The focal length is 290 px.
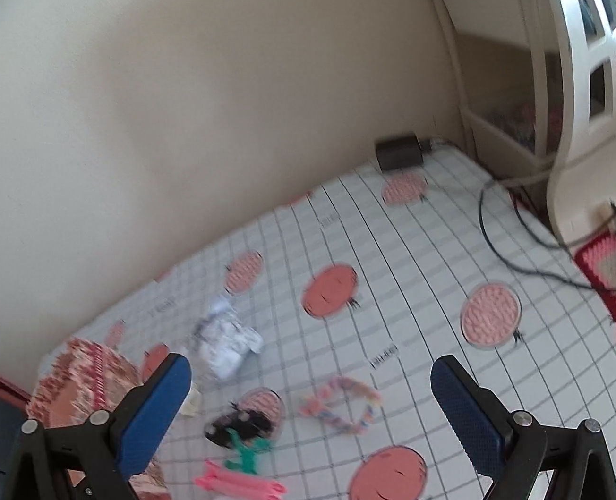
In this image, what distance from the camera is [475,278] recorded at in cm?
27.1

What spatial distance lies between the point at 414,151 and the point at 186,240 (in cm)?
44.8

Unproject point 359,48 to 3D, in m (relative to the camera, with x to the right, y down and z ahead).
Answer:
(0.076, -0.302, 0.355)

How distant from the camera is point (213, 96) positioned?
0.38m

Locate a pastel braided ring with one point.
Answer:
(341, 405)

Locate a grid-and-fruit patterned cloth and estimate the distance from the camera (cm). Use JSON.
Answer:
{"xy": [422, 278], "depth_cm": 29.8}

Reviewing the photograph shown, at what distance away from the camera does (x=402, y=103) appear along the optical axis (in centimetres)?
42.2

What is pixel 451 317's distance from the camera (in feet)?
0.84

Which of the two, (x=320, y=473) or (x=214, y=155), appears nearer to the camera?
(x=320, y=473)

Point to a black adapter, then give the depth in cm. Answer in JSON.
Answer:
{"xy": [398, 153], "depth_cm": 40.4}

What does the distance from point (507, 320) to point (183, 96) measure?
51.2cm

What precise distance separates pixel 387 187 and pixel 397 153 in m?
0.06

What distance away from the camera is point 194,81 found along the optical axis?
36.2 centimetres

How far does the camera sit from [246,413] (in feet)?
0.80

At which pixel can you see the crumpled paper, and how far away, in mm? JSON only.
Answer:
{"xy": [228, 344], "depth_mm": 288}

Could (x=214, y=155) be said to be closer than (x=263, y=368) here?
No

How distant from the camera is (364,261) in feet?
1.13

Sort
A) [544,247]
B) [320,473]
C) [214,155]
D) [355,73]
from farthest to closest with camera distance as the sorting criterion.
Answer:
[214,155] > [355,73] > [544,247] > [320,473]

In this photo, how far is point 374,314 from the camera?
29.4 centimetres

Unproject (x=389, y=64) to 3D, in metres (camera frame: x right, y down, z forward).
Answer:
(0.126, -0.292, 0.375)

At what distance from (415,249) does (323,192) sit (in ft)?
0.63
